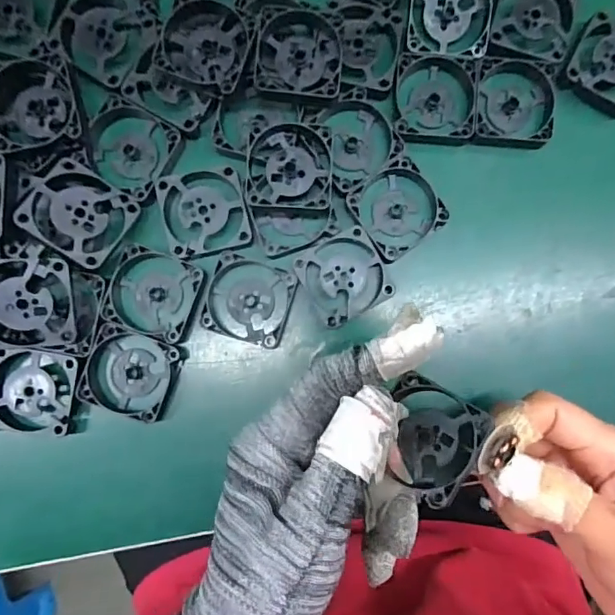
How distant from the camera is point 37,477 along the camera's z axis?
0.843 feet

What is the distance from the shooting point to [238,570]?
16.9 centimetres

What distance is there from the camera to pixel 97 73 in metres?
0.261

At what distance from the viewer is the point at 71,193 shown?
246 mm

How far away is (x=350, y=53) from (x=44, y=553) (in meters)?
0.289

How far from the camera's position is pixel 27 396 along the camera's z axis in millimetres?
252

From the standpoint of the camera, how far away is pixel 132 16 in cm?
26.3

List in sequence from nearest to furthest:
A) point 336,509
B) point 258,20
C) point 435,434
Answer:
1. point 336,509
2. point 435,434
3. point 258,20

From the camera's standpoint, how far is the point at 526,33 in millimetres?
258

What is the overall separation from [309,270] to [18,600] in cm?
94.2

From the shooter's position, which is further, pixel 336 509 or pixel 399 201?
pixel 399 201

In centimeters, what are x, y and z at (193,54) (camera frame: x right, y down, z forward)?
(-5.3, -12.0, 25.8)

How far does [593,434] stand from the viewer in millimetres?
204

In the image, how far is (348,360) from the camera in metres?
0.188

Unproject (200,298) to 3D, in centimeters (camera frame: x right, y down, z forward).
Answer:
(-5.2, -0.3, 25.4)

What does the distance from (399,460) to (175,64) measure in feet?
0.698

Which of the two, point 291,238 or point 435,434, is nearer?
point 435,434

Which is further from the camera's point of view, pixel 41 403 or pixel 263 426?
pixel 41 403

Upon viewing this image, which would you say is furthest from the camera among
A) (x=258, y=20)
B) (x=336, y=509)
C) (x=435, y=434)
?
(x=258, y=20)

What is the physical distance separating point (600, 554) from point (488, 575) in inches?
8.25

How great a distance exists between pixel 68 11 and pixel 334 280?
7.10 inches

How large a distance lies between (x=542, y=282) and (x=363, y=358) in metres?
0.129

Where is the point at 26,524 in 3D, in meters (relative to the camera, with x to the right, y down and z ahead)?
(-0.140, 0.110, 0.257)
